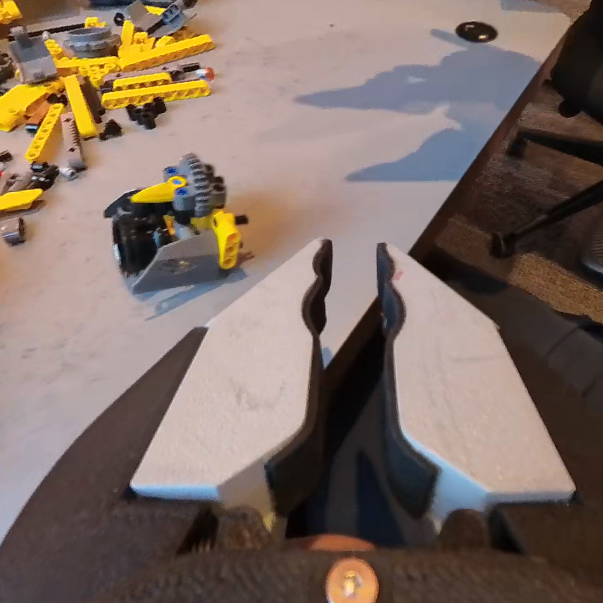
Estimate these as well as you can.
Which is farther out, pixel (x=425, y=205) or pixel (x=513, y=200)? pixel (x=513, y=200)
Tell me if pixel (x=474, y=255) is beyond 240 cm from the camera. No.
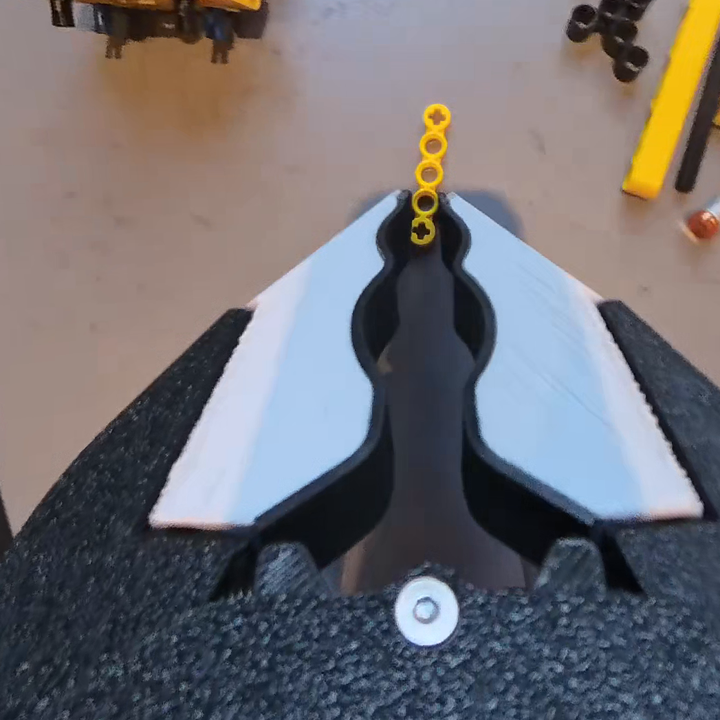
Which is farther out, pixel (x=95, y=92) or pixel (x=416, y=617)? pixel (x=95, y=92)
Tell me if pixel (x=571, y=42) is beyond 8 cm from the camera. Yes.
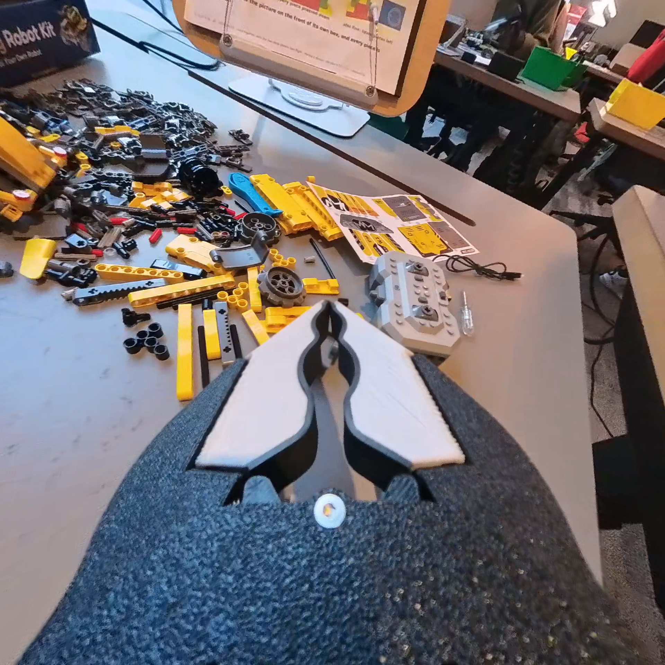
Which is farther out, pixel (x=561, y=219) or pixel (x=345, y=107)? pixel (x=561, y=219)
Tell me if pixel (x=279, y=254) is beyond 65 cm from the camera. No.
